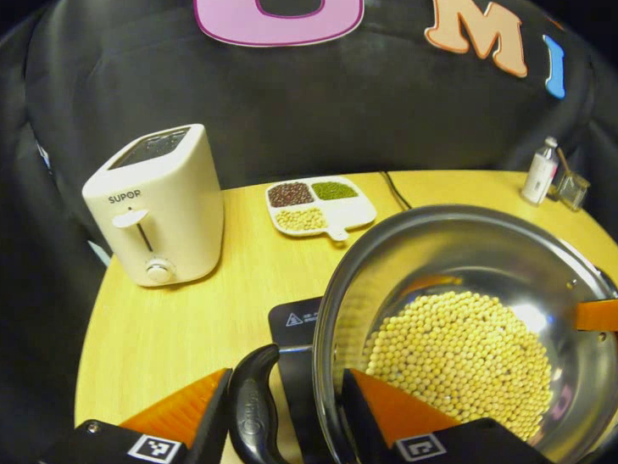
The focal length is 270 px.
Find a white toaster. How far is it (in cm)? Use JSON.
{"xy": [159, 209], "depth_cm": 22.3}
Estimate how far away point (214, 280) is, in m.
0.309
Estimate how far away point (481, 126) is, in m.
0.401
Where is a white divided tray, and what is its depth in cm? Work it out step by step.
Position in the image: (323, 209)
Edge pixels: (269, 209), (375, 209)
Apparent size = 375 - 269 = 106 px
Real size ≈ 15.7 cm
Depth = focal length · real size / apparent size = 270 · 15.7 / 106 = 40.0 cm
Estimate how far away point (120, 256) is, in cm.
25.8
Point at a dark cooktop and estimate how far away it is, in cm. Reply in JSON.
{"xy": [294, 318], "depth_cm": 21.3}
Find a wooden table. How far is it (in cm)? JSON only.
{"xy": [166, 335], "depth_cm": 25.5}
